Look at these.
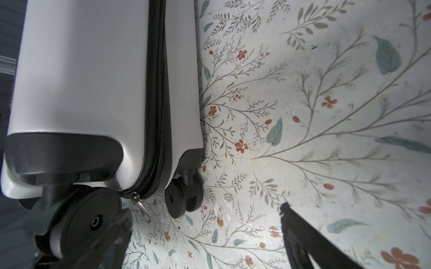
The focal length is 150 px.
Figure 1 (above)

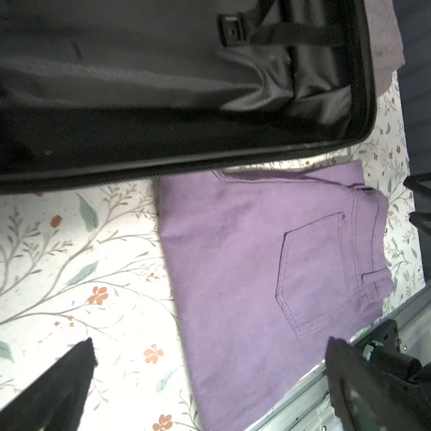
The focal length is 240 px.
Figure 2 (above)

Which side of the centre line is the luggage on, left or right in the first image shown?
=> Left
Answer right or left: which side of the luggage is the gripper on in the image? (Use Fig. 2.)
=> Right
